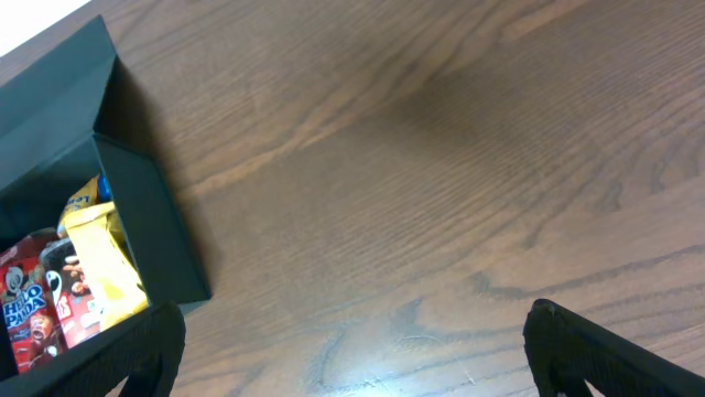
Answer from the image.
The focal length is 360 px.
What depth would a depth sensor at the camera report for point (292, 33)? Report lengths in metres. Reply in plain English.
About 0.399 metres.
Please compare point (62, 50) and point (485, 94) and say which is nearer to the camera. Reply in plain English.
Point (485, 94) is in front.
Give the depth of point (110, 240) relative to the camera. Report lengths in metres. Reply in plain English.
About 0.312 metres from the camera.
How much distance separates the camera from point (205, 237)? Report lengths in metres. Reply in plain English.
0.376 metres.
